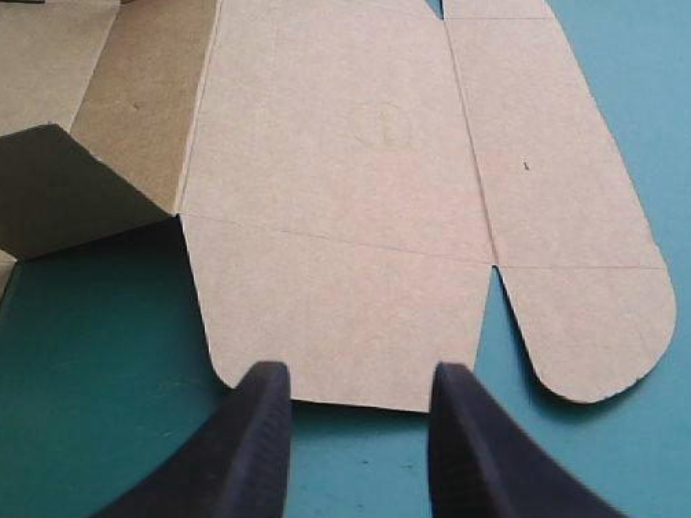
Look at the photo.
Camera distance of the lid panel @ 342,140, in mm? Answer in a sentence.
The estimated depth of the lid panel @ 342,140 from the camera is 444 mm.
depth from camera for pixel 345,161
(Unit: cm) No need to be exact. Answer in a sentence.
The distance between the lens and pixel 345,161 is 43 cm.
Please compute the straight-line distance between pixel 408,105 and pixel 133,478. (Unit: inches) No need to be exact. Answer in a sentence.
The distance separating pixel 408,105 and pixel 133,478 is roughly 12 in.
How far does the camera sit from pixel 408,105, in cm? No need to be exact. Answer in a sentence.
The z-distance from the camera to pixel 408,105 is 49 cm.
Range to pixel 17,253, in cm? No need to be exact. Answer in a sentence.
Measured from the camera, pixel 17,253 is 37 cm away.
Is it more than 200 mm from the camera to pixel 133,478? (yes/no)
yes
